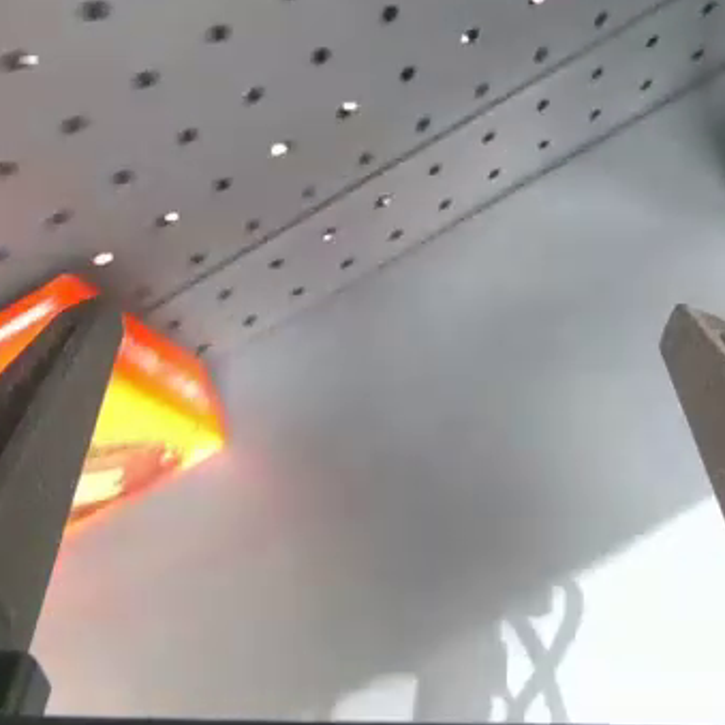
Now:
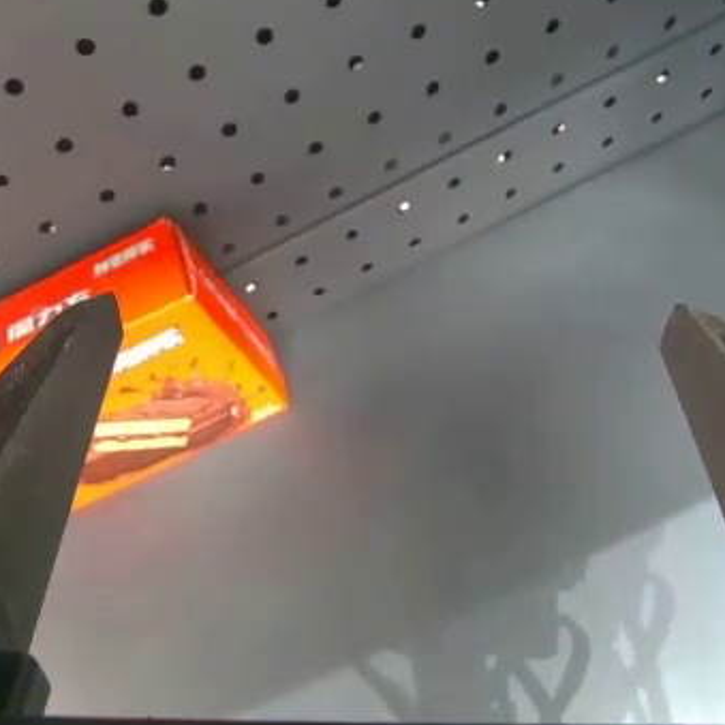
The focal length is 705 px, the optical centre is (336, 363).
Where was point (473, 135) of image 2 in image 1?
[397, 153]
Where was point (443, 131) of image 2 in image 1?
[363, 152]
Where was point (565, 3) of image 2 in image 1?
[484, 11]
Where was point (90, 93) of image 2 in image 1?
out of view
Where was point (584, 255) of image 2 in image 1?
[525, 268]
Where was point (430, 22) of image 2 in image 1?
[335, 46]
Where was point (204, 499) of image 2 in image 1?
[142, 549]
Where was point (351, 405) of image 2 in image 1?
[289, 441]
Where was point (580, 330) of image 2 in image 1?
[522, 352]
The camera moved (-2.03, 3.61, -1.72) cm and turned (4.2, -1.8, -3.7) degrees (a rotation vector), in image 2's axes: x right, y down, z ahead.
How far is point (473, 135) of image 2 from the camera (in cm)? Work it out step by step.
Match in image 1: (397, 153)
Lens distortion: small
Corrected for the turn = (397, 153) rotated by (-4.2, 1.8, 3.7) degrees = (430, 212)
Shift in y = 212 - 135 = 77 px
Pixels from centre = 212 - 363 = -151 px
Depth = (focal length · move down - pixels from centre · move ahead) / shift = (705 · 3.61 - (-151) · (-1.72)) / 77 = (2545.05 - 259.72) / 77 = 2285.33 / 77 = 29.7 cm
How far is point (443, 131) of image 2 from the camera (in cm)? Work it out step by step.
Match in image 1: (363, 152)
Lens distortion: small
Corrected for the turn = (363, 152) rotated by (-4.2, 1.8, 3.7) degrees = (396, 210)
Shift in y = 210 - 131 = 79 px
Pixels from centre = 210 - 363 = -153 px
Depth = (focal length · move down - pixels from centre · move ahead) / shift = (705 · 3.61 - (-153) · (-1.72)) / 79 = (2545.05 - 263.16) / 79 = 2281.89 / 79 = 28.9 cm
